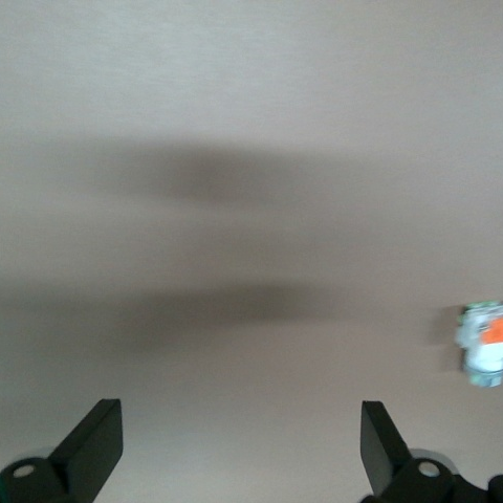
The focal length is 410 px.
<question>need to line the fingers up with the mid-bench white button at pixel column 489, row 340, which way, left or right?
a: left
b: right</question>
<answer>b</answer>
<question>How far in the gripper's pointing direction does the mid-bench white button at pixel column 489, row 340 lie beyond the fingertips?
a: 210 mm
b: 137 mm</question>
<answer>b</answer>
